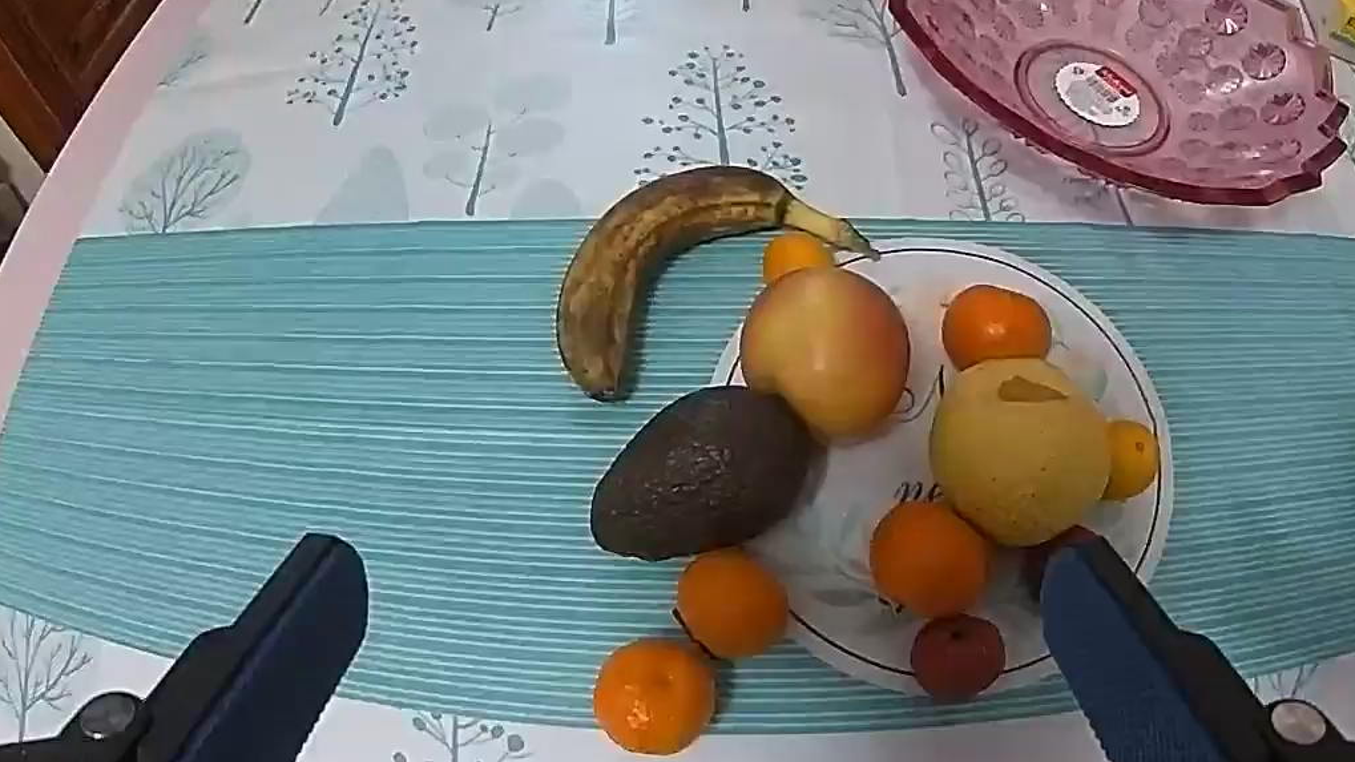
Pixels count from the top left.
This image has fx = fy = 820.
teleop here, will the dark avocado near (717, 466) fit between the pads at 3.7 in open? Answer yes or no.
Yes
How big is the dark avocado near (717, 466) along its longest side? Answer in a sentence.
It's about 3.2 in long.
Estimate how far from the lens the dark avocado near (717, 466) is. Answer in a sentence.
The dark avocado near (717, 466) sits about 10.7 in away.
